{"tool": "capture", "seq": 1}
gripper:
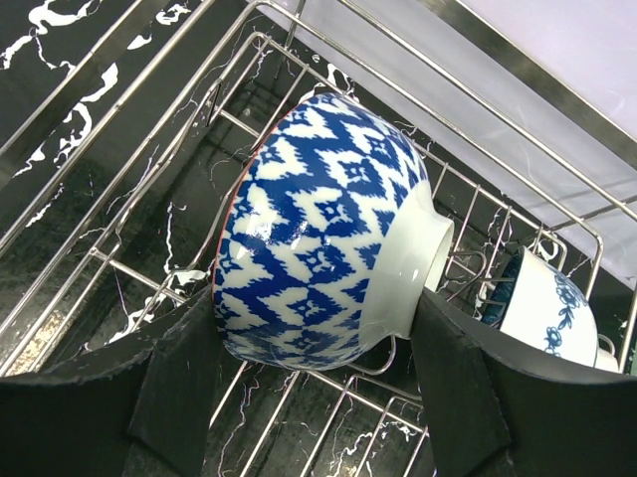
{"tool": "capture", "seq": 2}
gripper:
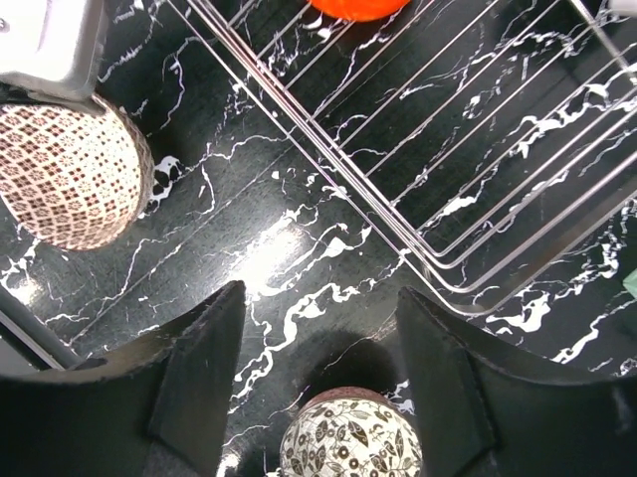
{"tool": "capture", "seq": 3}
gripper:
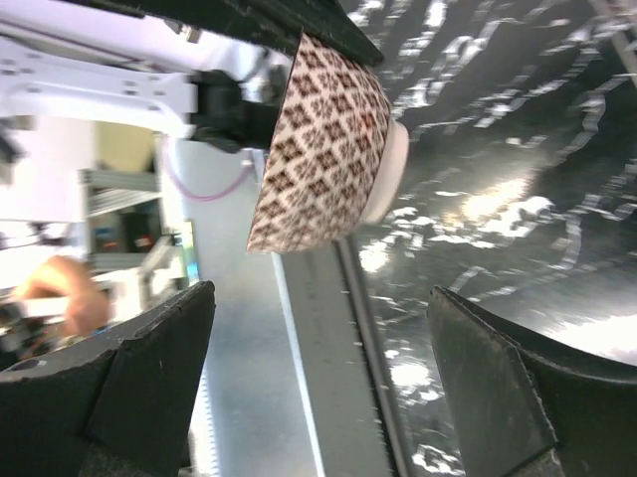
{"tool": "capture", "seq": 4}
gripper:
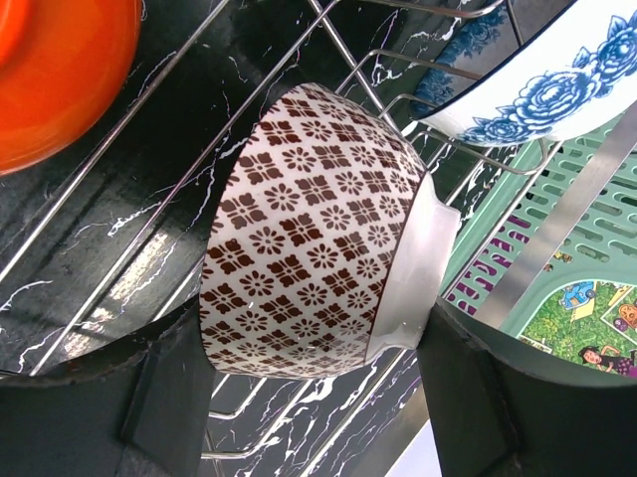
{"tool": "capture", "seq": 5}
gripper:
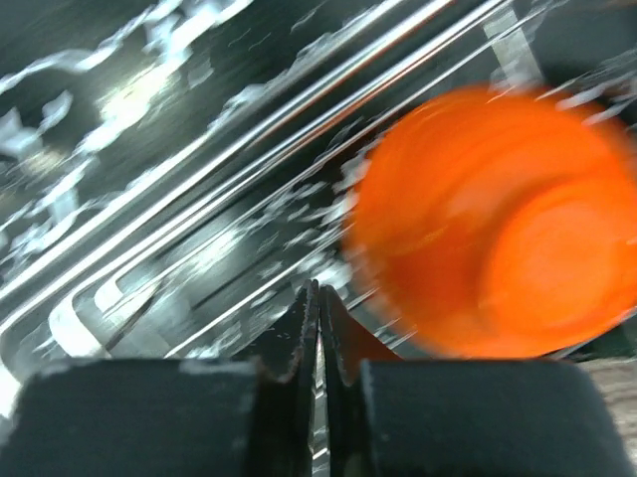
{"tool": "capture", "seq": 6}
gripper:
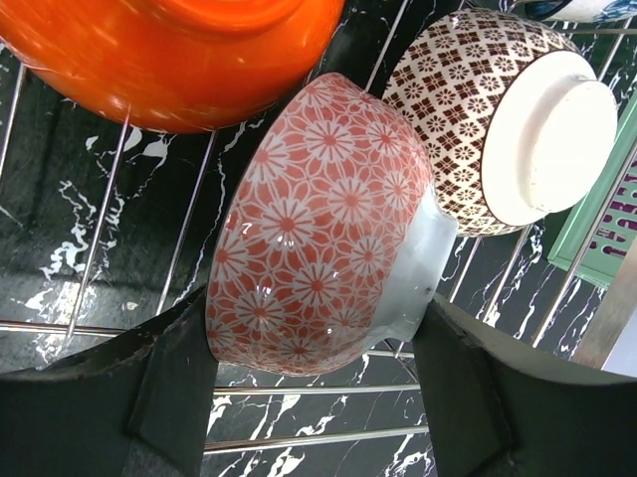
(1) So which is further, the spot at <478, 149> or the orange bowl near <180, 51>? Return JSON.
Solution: {"estimate": "spot at <478, 149>"}
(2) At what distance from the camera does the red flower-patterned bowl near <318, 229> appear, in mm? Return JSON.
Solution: {"estimate_mm": 100}
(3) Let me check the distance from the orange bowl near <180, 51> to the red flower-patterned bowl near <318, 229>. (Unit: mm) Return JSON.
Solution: {"estimate_mm": 55}
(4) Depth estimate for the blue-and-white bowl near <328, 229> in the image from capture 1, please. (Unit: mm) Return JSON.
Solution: {"estimate_mm": 111}
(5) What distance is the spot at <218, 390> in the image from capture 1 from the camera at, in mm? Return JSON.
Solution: {"estimate_mm": 236}
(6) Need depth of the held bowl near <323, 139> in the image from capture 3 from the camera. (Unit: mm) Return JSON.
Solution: {"estimate_mm": 152}
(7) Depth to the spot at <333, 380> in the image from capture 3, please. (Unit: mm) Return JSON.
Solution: {"estimate_mm": 480}
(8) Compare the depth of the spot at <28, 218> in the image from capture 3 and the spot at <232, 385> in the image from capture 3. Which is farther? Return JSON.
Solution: {"estimate": "spot at <28, 218> in the image from capture 3"}
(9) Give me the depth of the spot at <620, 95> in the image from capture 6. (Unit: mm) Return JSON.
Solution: {"estimate_mm": 319}
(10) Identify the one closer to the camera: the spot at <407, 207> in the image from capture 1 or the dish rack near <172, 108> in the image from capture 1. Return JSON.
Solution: {"estimate": "spot at <407, 207> in the image from capture 1"}
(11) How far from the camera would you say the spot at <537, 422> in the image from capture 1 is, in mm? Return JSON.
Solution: {"estimate_mm": 61}
